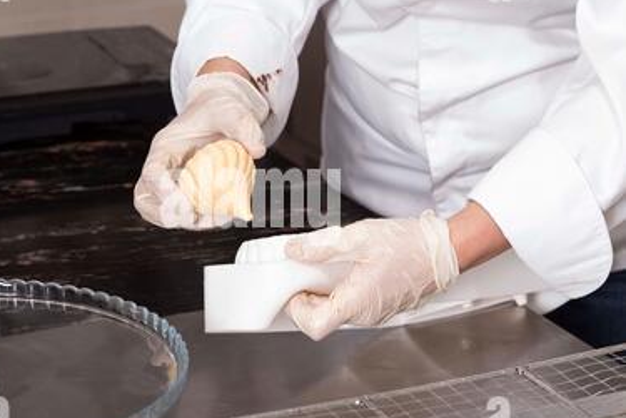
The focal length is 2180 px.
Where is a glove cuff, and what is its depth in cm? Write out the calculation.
Position in the image: (231, 89)
Edge pixels: (194, 79), (267, 104)
Size in the image = sqrt((267 - 194)^2 + (104 - 79)^2) = 77 px
Real size ≈ 7.4 cm
Depth = focal length * real size / size in the image = 2180 * 7.4 / 77 = 209.5 cm
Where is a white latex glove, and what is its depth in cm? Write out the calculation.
Position in the image: (373, 271)
Edge pixels: (287, 303), (449, 241)
Size in the image = sqrt((449 - 287)^2 + (303 - 241)^2) = 173 px
Real size ≈ 14.6 cm
Depth = focal length * real size / size in the image = 2180 * 14.6 / 173 = 184.0 cm
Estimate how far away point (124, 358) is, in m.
1.796
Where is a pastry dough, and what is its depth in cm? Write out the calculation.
Position in the image: (221, 181)
Edge pixels: (211, 144), (231, 218)
Size in the image = sqrt((231 - 211)^2 + (218 - 144)^2) = 77 px
Real size ≈ 6.6 cm
Depth = focal length * real size / size in the image = 2180 * 6.6 / 77 = 186.9 cm
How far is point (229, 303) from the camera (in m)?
1.858
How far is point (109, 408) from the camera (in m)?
1.717
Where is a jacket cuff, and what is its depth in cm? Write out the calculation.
Position in the image: (550, 214)
Edge pixels: (511, 151), (593, 290)
Size in the image = sqrt((593 - 511)^2 + (290 - 151)^2) = 161 px
Real size ≈ 13.9 cm
Depth = focal length * real size / size in the image = 2180 * 13.9 / 161 = 188.2 cm
